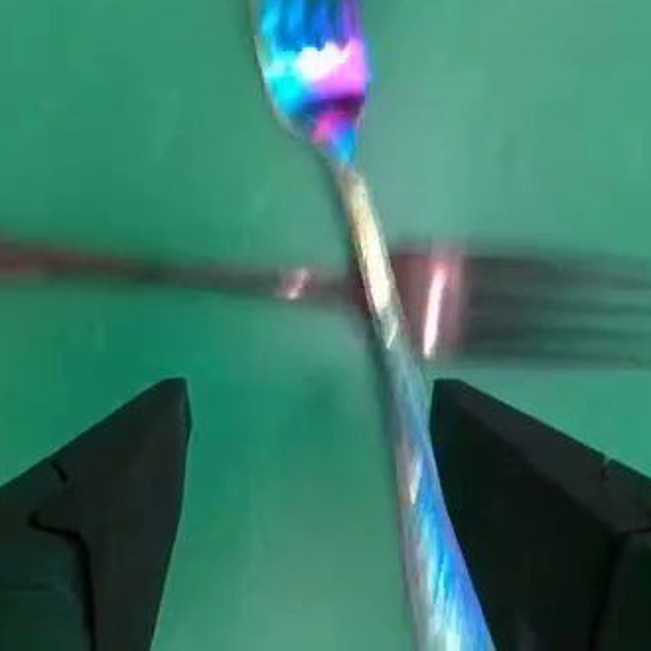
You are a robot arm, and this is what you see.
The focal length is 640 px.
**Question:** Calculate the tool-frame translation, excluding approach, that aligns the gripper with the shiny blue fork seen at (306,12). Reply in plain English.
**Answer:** To line the gripper up with the shiny blue fork seen at (306,12) in its own frame, it should move 0.4 cm right and 6.6 cm up.

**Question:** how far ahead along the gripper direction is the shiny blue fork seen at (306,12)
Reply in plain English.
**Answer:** The along-axis distance from the fingertips to the shiny blue fork seen at (306,12) works out to 6.8 cm.

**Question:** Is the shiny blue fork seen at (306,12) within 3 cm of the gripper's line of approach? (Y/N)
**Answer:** N

